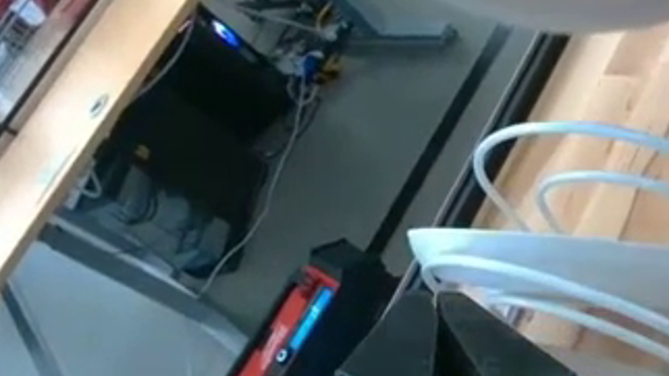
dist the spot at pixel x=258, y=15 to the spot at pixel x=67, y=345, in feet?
approx 5.8 feet

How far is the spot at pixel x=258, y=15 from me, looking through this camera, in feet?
Maybe 10.7 feet.

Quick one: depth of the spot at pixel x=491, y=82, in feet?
It's roughly 6.6 feet from the lens.

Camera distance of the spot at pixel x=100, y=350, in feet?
9.3 feet or so.

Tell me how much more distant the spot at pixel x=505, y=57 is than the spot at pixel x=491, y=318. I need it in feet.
6.4 feet more distance.

